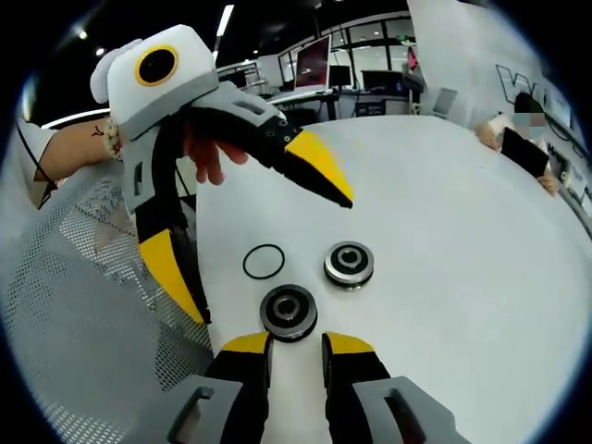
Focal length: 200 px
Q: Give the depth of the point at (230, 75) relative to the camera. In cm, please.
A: 238.7 centimeters.
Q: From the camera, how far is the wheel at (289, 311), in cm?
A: 13.3 centimeters.
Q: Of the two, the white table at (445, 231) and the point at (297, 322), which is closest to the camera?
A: The point at (297, 322).
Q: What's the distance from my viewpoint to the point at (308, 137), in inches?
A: 4.0 inches.
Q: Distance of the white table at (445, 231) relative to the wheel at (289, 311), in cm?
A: 19.8 centimeters.
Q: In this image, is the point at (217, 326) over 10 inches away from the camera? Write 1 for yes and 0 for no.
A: 0
